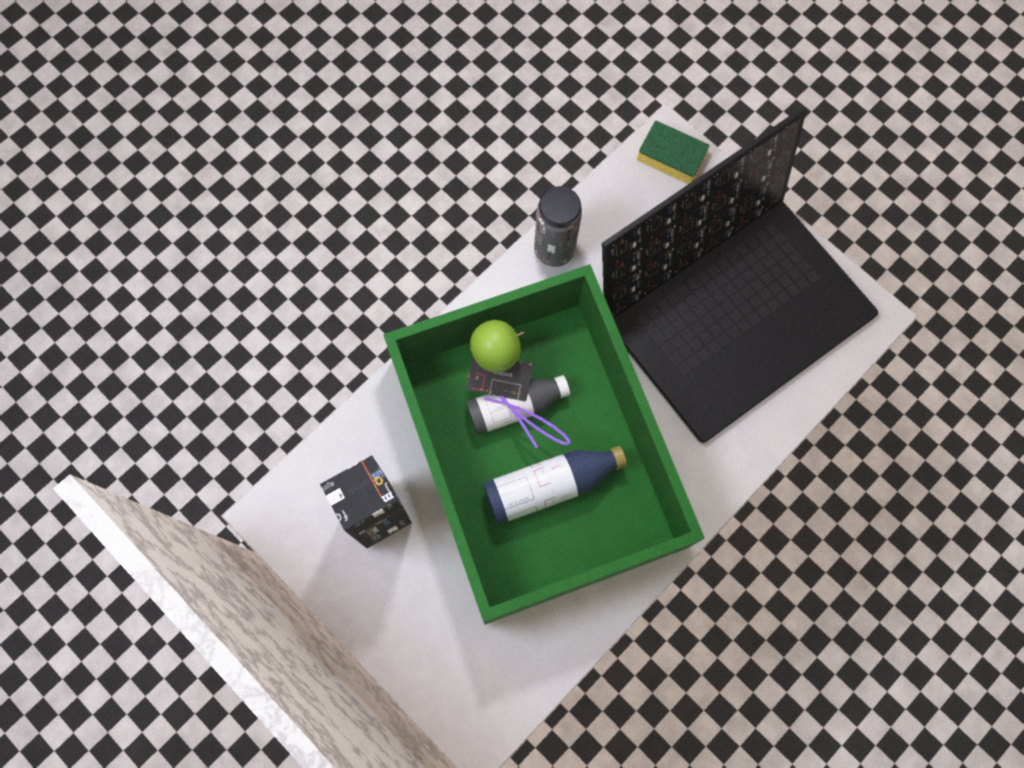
1. distance the card located at <501, 381> and the laptop located at <729, 287>
Around 38 cm
2. Work out how far the jar located at <557, 226> is from the camera's viewpoint.
Around 132 cm
3. If I drew a straight line from point <47, 483> to the jar located at <557, 226>, how long would it be?
Around 134 cm
4. Point <565, 383> from point <404, 345>, distance?
Around 23 cm
5. What is the depth value of the laptop located at <729, 287>?
Around 144 cm
6. Point <672, 465> to point <657, 285>, how far?
Around 31 cm
